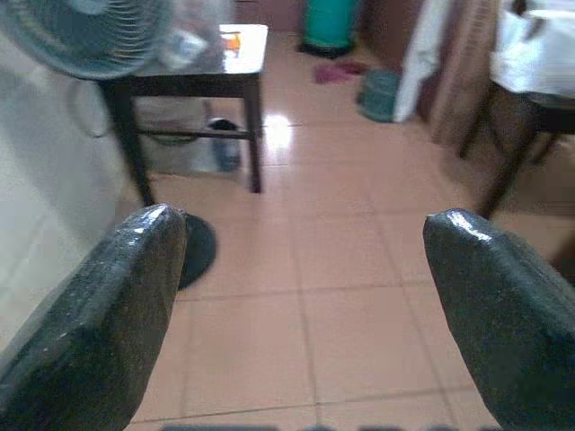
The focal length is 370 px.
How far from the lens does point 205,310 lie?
886 mm

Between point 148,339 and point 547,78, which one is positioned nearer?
point 148,339

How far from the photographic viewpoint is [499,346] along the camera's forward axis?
0.07 meters

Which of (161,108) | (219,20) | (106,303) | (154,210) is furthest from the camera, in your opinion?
(161,108)

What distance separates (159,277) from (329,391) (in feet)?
2.62

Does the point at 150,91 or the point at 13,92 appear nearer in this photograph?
the point at 13,92

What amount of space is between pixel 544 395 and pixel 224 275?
92.5 centimetres

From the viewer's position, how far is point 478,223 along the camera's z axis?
0.273 feet

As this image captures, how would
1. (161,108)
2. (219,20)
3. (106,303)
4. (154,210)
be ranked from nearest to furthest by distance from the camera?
(106,303) < (154,210) < (219,20) < (161,108)

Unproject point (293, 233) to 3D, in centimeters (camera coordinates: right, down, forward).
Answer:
(1.3, 5.9, 105.9)

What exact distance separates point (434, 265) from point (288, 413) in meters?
0.76

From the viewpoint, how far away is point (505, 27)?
0.96m

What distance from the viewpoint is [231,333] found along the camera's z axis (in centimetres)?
85.1

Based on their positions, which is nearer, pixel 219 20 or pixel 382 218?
pixel 219 20

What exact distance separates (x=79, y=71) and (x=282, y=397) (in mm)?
713

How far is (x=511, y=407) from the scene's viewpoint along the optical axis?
0.07 m

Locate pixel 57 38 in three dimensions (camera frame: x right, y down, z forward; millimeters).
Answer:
(-335, -253, 520)

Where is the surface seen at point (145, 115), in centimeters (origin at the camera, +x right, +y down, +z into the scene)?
(-40.4, -27.5, 101.5)

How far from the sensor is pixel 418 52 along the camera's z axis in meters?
1.32

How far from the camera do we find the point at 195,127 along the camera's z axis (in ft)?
3.69

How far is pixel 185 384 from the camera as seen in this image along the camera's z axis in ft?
2.54

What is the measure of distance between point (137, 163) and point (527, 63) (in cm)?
94.8

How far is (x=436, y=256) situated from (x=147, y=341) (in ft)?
0.24
